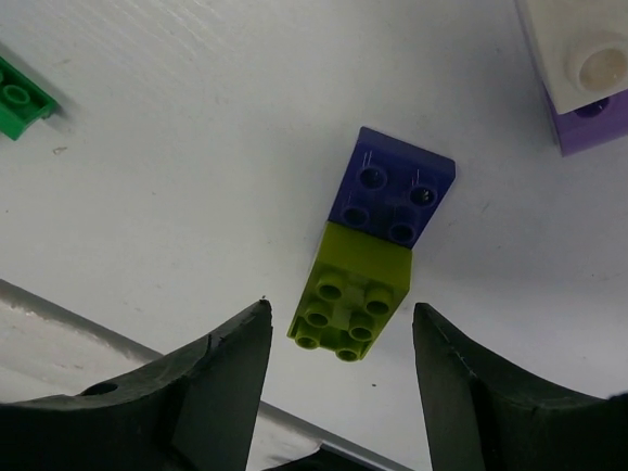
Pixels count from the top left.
A robot reported the purple-and-white brick near (607,64) as the more distant object compared with the purple-and-yellow brick near (375,255). Was that report accurate? -> no
Would the purple-and-white brick near (607,64) need a longer hook than the purple-and-yellow brick near (375,255) to pull it in to the camera? -> no
If y grows downward from the top of the photo, does the purple-and-white brick near (607,64) have a smaller y than the purple-and-yellow brick near (375,255)? -> yes
For a narrow frame that holds only half the photo, right or left, which half should go in so the purple-and-white brick near (607,64) is included? -> right
If this photo were mirrored top-to-bottom, would the purple-and-yellow brick near (375,255) appear on the right or left of the purple-and-white brick near (607,64)? -> left
